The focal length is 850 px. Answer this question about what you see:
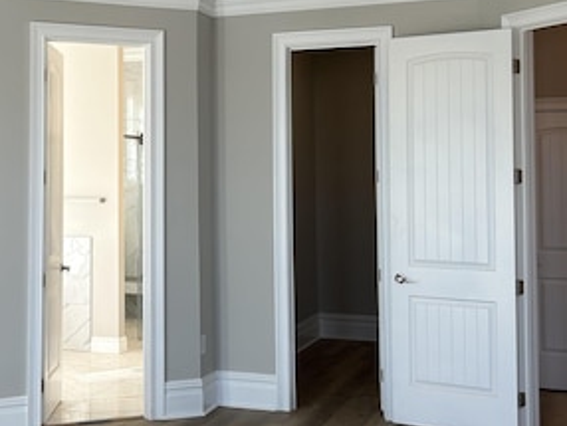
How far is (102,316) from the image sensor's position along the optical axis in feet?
23.5

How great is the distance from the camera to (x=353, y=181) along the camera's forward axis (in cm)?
775

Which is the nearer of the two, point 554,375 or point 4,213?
point 4,213

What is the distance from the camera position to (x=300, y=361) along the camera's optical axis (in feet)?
22.8

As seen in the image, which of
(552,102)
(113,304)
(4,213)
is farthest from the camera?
(113,304)

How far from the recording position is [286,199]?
543cm

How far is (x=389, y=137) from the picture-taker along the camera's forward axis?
206 inches

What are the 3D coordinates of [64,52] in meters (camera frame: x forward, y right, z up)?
(7.10, -1.89, 1.38)

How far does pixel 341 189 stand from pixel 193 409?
3087 mm

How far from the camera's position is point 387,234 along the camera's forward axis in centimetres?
529

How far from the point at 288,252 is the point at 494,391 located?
1419 millimetres

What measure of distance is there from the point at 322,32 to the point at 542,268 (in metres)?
2.27

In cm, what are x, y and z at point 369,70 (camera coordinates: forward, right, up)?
(765, 76, 127)

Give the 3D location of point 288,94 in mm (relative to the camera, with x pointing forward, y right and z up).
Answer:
(5426, 28, 760)

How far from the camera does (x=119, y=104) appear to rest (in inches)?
280

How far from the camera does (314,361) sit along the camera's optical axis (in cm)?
694

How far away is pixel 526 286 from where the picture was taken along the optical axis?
496 centimetres

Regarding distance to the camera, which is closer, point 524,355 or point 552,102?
point 524,355

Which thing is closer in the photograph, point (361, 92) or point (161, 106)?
point (161, 106)

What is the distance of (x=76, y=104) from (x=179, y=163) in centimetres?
231

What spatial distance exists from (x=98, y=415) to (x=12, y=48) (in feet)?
7.61

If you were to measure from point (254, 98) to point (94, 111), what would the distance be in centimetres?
218

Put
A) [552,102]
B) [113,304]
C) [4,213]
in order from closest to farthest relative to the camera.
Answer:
[4,213], [552,102], [113,304]
